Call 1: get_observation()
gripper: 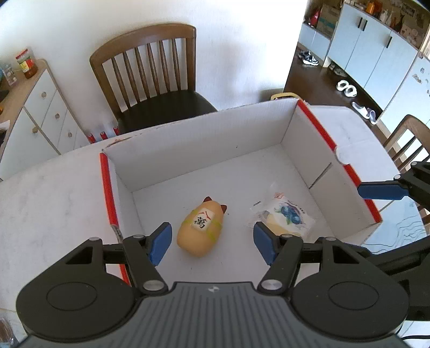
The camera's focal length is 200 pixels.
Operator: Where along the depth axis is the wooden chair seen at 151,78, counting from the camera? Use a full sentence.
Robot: Seen from the camera, the wooden chair seen at 151,78 lies at a depth of 812mm.
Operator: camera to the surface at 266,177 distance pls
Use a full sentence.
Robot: The surface at 266,177 sits 313mm from the camera.
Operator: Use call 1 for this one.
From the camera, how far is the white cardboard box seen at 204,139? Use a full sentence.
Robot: The camera is separated from the white cardboard box seen at 204,139 by 261mm.
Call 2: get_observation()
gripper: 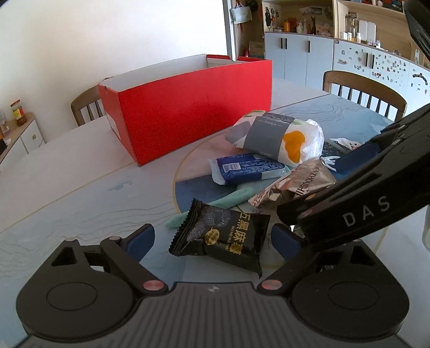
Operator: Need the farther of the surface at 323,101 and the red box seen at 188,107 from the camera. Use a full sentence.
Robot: In this photo, of the surface at 323,101 and the red box seen at 188,107, the more distant one is the surface at 323,101.
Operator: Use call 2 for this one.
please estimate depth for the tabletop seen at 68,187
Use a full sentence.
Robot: In camera coordinates, the tabletop seen at 68,187 has a depth of 244mm.
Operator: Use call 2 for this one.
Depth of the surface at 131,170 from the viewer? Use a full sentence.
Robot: The surface at 131,170 is at a depth of 260mm.
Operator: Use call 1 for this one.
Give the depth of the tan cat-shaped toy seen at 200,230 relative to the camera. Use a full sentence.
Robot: In camera coordinates, the tan cat-shaped toy seen at 200,230 has a depth of 224mm.
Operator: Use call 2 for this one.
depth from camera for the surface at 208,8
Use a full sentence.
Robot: The surface at 208,8 sits 923mm from the camera.
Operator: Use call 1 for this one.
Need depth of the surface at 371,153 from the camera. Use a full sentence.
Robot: The picture puts the surface at 371,153 at a depth of 355mm.
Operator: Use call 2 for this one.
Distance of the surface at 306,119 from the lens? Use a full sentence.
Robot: As far as I can tell, the surface at 306,119 is 344mm from the camera.
